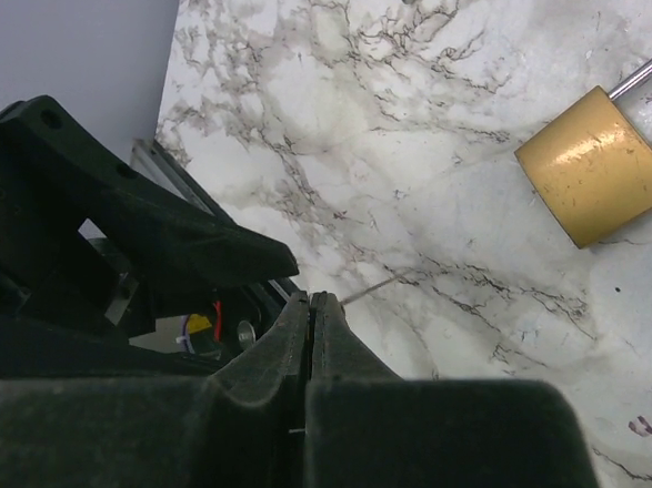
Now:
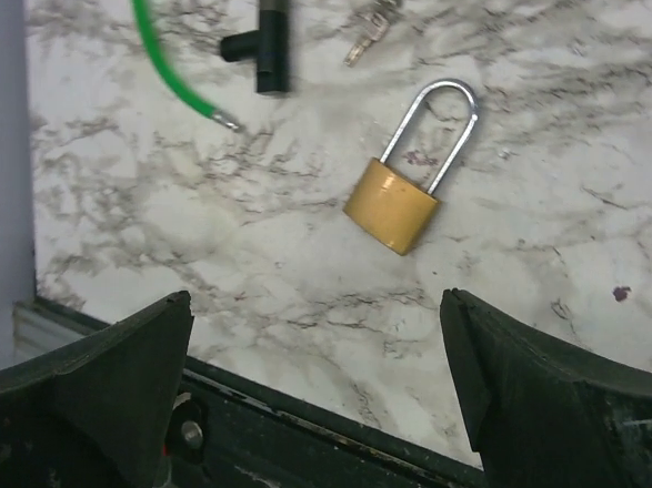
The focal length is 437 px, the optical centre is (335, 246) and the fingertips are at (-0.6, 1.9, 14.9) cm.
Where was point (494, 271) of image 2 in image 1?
out of view
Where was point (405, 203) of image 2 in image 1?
[624, 173]
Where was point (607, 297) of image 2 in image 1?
out of view
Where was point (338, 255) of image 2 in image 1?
[481, 211]
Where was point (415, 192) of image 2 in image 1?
[651, 161]
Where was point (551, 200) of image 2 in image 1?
out of view
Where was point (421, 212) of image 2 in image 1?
[645, 195]
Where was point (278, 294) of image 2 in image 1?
[384, 229]
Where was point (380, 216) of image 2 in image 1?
[570, 180]
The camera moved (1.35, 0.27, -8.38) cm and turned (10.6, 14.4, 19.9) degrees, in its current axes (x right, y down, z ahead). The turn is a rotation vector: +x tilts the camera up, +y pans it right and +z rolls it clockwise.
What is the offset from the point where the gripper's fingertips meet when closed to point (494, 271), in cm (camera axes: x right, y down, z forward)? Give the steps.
Match in image 1: out of view, so can't triangulate
Estimated depth ≈ 28.0 cm
Right of the camera = (x - centre x) · depth / focal length = (494 - 335) · 28.0 / 437 = 10.2 cm
Down from the camera = (y - centre y) · depth / focal length = (271 - 246) · 28.0 / 437 = 1.6 cm
From the fingertips = (right, down, depth) - fingertips = (10.2, 1.6, 28.0) - (-0.6, 1.9, 14.9) = (10.8, -0.3, 13.1) cm
Is that point where the fingertips would close? no
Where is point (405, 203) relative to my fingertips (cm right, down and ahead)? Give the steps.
Match in image 1: (624, 173)
Lens distortion: small
With the camera's turn undone = (624, 173) rotated by (-10.6, -14.4, -19.9) degrees = (460, 193)
Parallax in x = 460 - 405 = 55 px
Pixels from centre = 460 - 335 = 125 px
Depth = (focal length · move right - pixels from centre · move ahead) / parallax = (437 · 1.35 - 125 · (-8.38)) / 55 = (589.95 - (-1047.5)) / 55 = 1637.45 / 55 = 29.8 cm
Right of the camera = (x - centre x) · depth / focal length = (405 - 335) · 29.8 / 437 = 4.8 cm
Down from the camera = (y - centre y) · depth / focal length = (203 - 246) · 29.8 / 437 = -2.9 cm
From the fingertips = (right, down, depth) - fingertips = (4.8, -2.9, 29.8) - (-0.6, 1.9, 14.9) = (5.4, -4.8, 14.9) cm
Is that point where the fingertips would close? no
